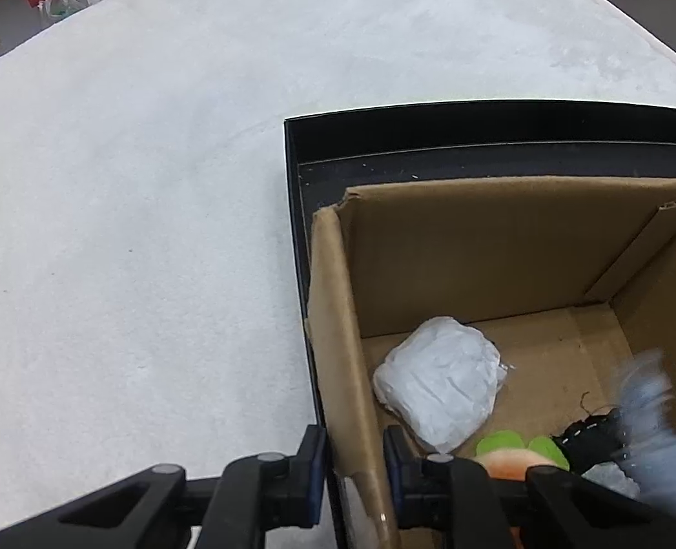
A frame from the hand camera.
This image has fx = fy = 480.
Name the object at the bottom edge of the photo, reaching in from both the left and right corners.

a black robotic gripper

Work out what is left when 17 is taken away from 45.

28

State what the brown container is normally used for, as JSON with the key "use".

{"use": "storing or shipping items"}

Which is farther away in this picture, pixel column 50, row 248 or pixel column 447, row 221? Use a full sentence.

Ranking pixel column 50, row 248 and pixel column 447, row 221 by depth, the farther comes out as pixel column 50, row 248.

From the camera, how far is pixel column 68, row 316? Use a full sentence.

Pixel column 68, row 316 sits 0.240 m from the camera.

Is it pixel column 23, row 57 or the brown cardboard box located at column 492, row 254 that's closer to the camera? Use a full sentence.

Comparing how far pixel column 23, row 57 and the brown cardboard box located at column 492, row 254 are from the camera, the nearer is the brown cardboard box located at column 492, row 254.

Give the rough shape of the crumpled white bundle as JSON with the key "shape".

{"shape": "round"}

